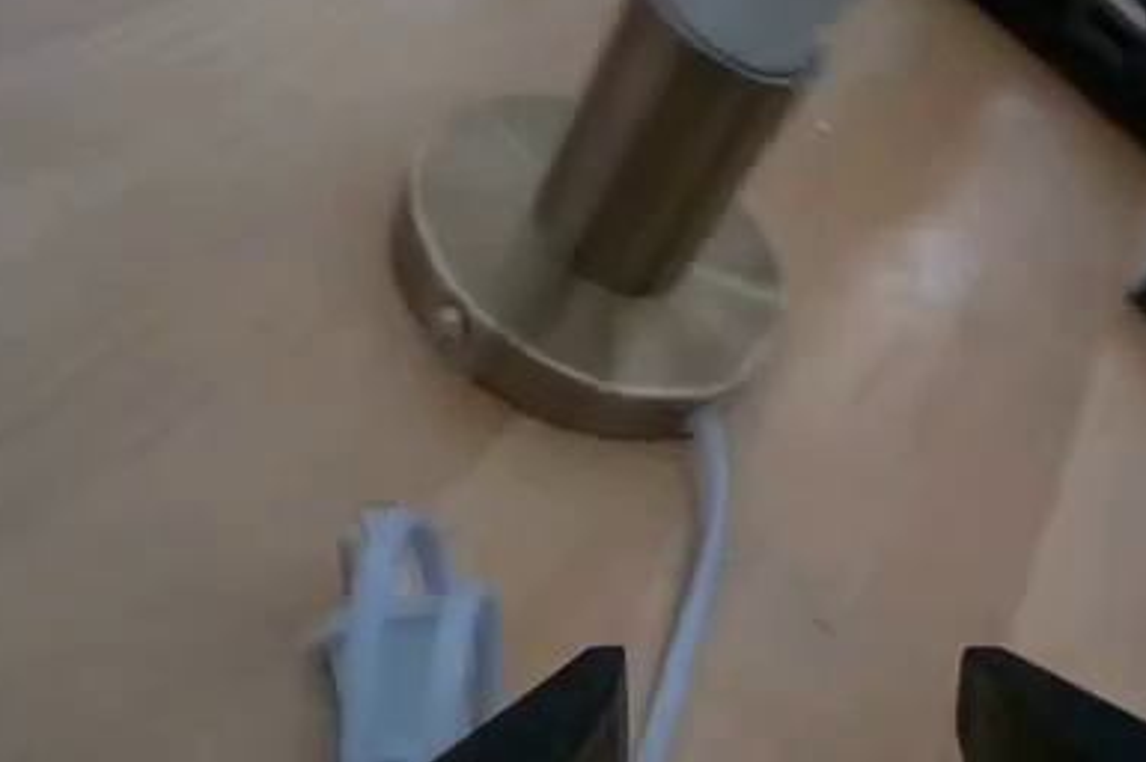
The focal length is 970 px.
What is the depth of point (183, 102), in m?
0.215
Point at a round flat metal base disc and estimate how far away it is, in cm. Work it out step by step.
Pixel: (590, 263)
Endpoints: (412, 170), (744, 380)
Span in the image = √((744 - 412)² + (380 - 170)²) = 393 px
Physical span ≈ 8.9 cm
Distance from the camera = focal length × physical span / span in the image = 970 × 8.9 / 393 = 22.0 cm
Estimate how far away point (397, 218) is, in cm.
21.9
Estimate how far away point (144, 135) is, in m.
0.205
